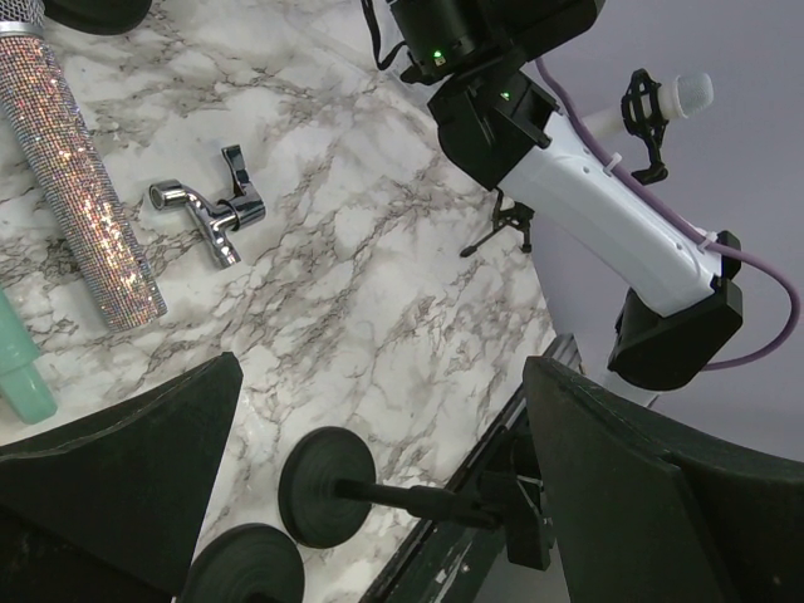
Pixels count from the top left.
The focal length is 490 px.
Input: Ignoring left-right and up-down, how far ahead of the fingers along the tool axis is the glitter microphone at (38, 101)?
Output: Estimated 20.5 centimeters.
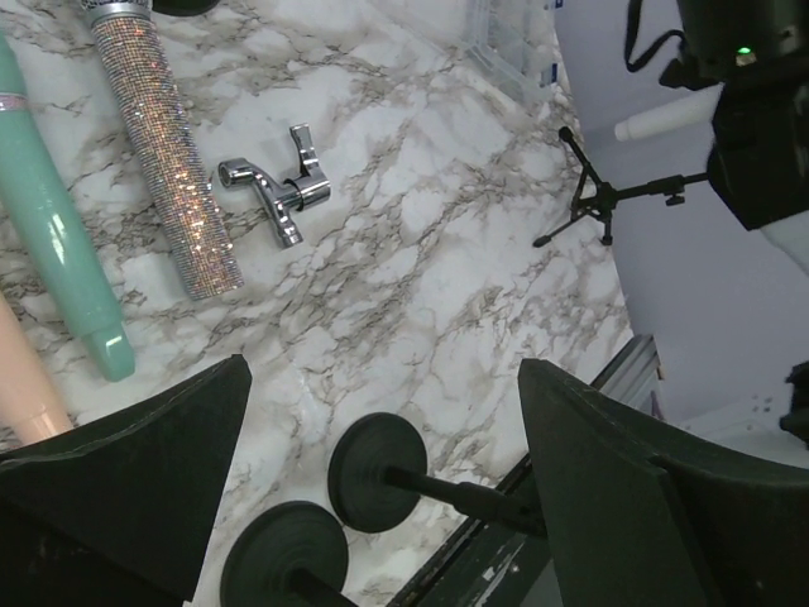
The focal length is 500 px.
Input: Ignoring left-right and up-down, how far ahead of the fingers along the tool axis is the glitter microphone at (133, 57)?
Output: Estimated 24.3 centimeters.
